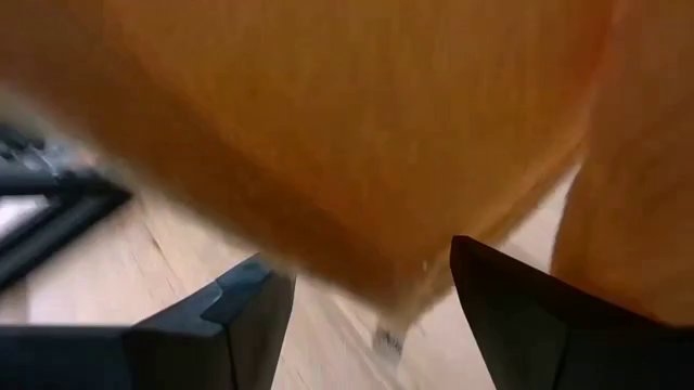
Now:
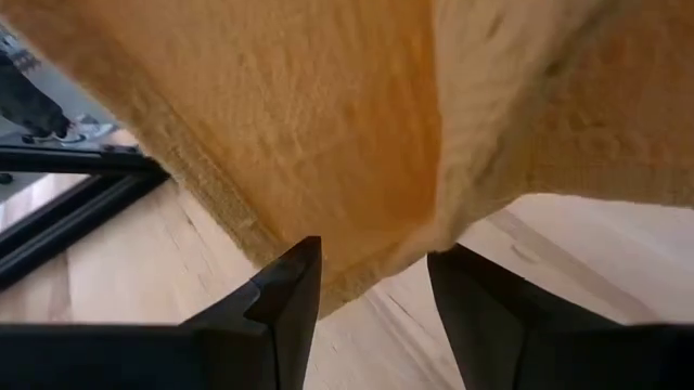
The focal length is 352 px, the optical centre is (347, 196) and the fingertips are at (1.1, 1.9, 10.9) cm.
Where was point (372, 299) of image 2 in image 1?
[343, 325]
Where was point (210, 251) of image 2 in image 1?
[176, 276]
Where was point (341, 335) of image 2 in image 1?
[309, 364]
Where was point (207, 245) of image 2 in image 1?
[172, 269]
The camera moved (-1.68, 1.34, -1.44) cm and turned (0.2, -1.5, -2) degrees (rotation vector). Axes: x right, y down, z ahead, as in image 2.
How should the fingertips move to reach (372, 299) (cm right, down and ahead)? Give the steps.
Match in image 1: (343, 325)
Lens distortion: small
Without the rotation = (343, 325) rotated by (-0.2, 1.5, 2) degrees = (348, 326)
Disparity in y = 326 - 299 = 27 px
Pixels from centre = 326 - 196 = 130 px
Depth = (focal length * move down - pixels from centre * move ahead) / disparity = (352 * 1.34 - 130 * (-1.44)) / 27 = (471.68 - (-187.2)) / 27 = 658.88 / 27 = 24.4 cm
Right of the camera = (x - centre x) * depth / focal length = (372 - 347) * 24.4 / 352 = 1.7 cm
Down from the camera = (y - centre y) * depth / focal length = (299 - 196) * 24.4 / 352 = 7.1 cm
Offset = (right, down, depth) - fingertips = (1.7, 7.1, 24.4) - (1.1, 1.9, 10.9) = (0.6, 5.2, 13.5) cm
Is that point where the fingertips would close? no
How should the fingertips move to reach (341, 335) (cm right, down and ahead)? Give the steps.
Match in image 1: (309, 364)
Lens distortion: small
Without the rotation = (309, 364) rotated by (-0.2, 1.5, 2) degrees = (312, 364)
Disparity in x = 312 - 341 = -29 px
Pixels from centre = 312 - 347 = -35 px
Depth = (focal length * move right - pixels from centre * move ahead) / disparity = (352 * (-1.68) - (-35) * (-1.44)) / (-29) = (-591.36 - 50.4) / (-29) = -641.76 / (-29) = 22.1 cm
Right of the camera = (x - centre x) * depth / focal length = (341 - 347) * 22.1 / 352 = -0.4 cm
Down from the camera = (y - centre y) * depth / focal length = (335 - 196) * 22.1 / 352 = 8.7 cm
Offset = (right, down, depth) - fingertips = (-0.4, 8.7, 22.1) - (1.1, 1.9, 10.9) = (-1.5, 6.8, 11.2) cm
Is that point where the fingertips would close? no
